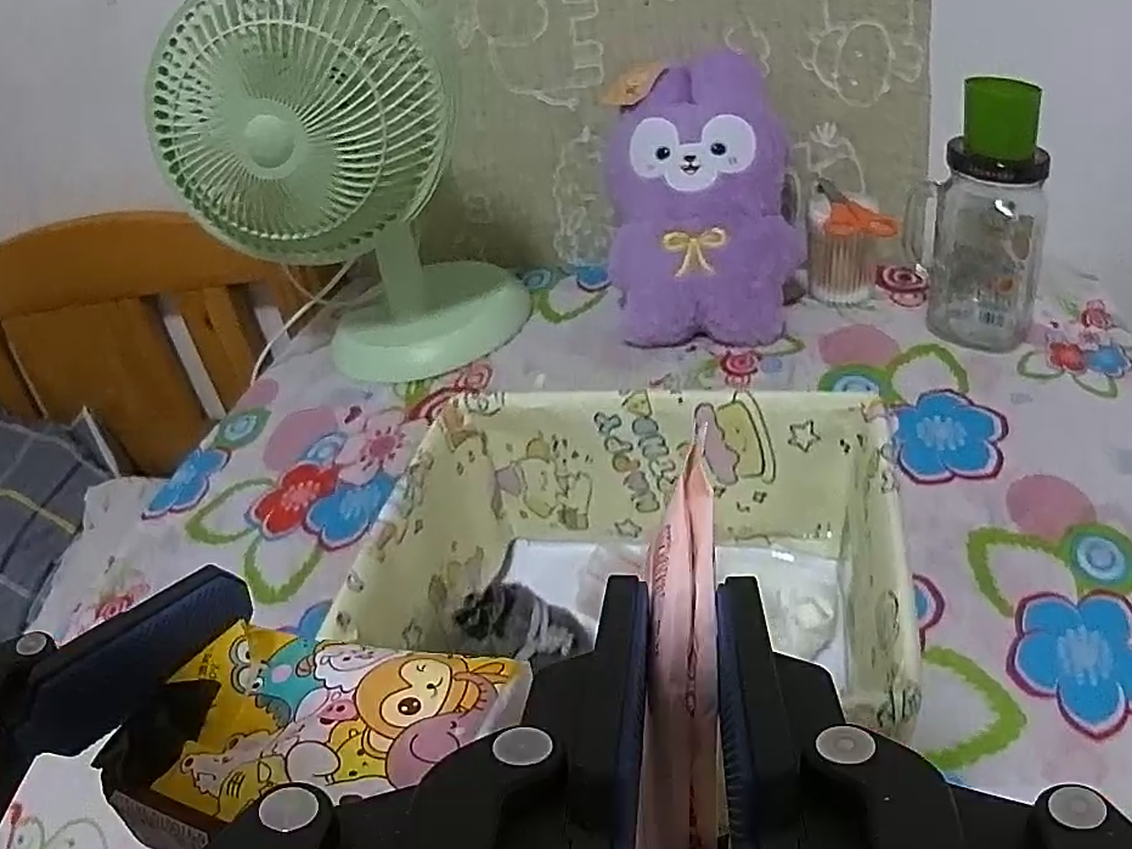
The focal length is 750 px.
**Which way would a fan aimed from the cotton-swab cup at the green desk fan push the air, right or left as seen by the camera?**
Left.

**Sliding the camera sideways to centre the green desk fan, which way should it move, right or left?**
Left.

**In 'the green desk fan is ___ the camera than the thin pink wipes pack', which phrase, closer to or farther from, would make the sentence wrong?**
Closer to.

